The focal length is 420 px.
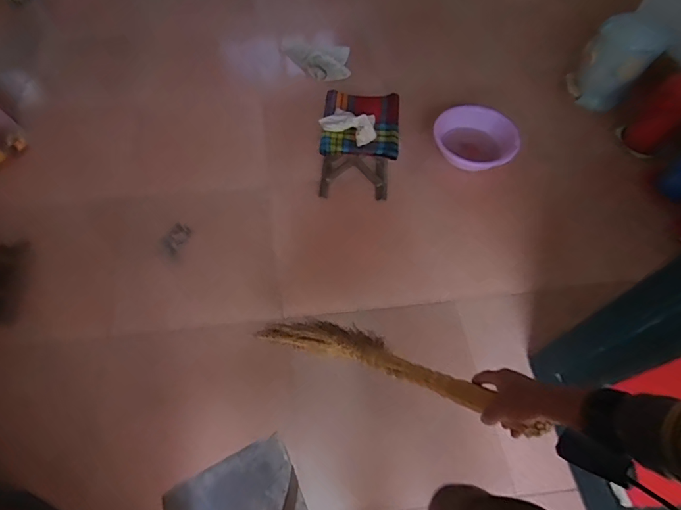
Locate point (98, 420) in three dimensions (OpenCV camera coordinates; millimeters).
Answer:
(-752, 516, 1241)

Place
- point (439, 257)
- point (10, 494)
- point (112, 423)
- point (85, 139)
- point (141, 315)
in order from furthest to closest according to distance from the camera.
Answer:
point (85, 139) > point (439, 257) > point (141, 315) > point (112, 423) > point (10, 494)

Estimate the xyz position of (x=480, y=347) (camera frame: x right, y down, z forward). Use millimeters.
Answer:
(455, 306, 1450)

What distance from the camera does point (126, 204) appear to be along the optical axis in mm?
1832

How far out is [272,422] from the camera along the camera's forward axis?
1253mm

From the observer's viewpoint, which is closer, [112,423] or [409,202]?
[112,423]

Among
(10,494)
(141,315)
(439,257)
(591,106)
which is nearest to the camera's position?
(10,494)

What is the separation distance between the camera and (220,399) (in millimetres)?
1299

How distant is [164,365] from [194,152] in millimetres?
1118

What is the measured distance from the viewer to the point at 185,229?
62.67 inches

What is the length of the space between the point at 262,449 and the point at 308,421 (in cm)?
34.0

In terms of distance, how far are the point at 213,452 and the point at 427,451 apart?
24.72 inches

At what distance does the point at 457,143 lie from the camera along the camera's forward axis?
1.880m

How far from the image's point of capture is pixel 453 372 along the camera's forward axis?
145.6 cm

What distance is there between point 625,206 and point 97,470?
195.5 centimetres

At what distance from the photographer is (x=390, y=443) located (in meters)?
1.265

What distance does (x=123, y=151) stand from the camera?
81.45 inches

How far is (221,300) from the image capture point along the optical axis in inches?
56.33

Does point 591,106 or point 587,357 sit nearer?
point 587,357

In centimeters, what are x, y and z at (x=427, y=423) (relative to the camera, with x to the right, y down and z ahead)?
(25.0, 49.6, 127.7)

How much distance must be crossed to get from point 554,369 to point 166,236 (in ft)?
4.580

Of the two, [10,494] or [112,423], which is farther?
[112,423]

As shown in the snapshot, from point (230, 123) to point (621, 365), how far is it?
184.8 cm
